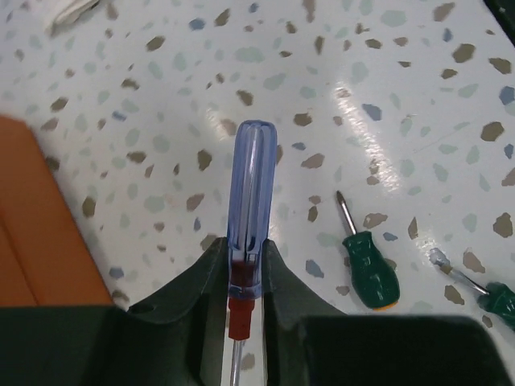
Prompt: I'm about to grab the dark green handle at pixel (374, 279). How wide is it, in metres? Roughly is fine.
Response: The width across the dark green handle at pixel (374, 279) works out to 0.03 metres.

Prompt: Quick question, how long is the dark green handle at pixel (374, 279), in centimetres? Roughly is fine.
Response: Based on the photo, the length of the dark green handle at pixel (374, 279) is estimated at 6 centimetres.

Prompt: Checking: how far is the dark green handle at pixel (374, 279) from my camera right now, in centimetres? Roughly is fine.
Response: The distance from the camera to the dark green handle at pixel (374, 279) is 24 centimetres.

